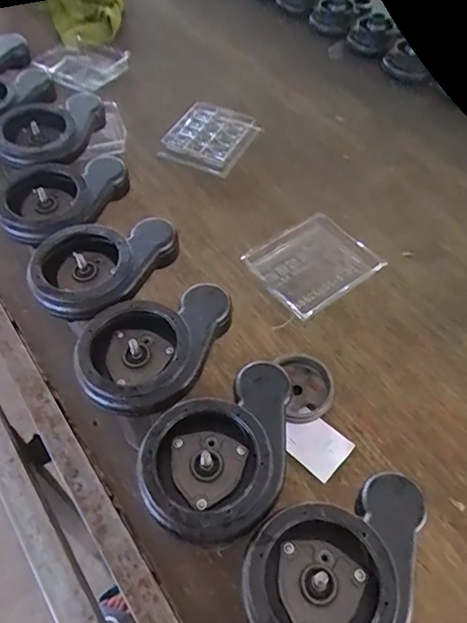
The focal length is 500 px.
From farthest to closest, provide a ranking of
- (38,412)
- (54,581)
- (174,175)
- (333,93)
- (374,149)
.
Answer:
1. (333,93)
2. (374,149)
3. (174,175)
4. (38,412)
5. (54,581)

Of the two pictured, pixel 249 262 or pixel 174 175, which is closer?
pixel 249 262

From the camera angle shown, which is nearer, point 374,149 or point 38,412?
point 38,412

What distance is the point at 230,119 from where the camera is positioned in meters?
1.032

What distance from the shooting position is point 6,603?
1.198 meters

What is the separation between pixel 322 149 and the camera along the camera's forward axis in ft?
3.347

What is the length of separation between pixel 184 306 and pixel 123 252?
0.324ft

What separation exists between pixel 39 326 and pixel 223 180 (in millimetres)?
443

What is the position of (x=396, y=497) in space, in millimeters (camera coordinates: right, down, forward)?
(133, 151, 406)

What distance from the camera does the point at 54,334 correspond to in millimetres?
720

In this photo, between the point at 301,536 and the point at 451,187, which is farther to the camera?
the point at 451,187

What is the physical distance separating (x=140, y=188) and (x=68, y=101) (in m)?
0.180

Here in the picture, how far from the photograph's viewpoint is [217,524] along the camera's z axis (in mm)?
398

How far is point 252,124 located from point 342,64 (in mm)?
370

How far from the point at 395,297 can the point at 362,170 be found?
33.7 centimetres

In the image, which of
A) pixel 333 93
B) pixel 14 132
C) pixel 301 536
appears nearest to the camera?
pixel 301 536

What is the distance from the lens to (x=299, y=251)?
0.835 metres

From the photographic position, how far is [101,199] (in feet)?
2.055

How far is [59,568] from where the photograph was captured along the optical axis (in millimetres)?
535

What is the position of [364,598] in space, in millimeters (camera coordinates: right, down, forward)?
(100, 218, 380)

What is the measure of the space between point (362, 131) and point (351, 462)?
771 mm

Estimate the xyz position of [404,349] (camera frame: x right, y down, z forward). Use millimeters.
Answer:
(250, 56, 730)

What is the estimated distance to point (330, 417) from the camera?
649 mm
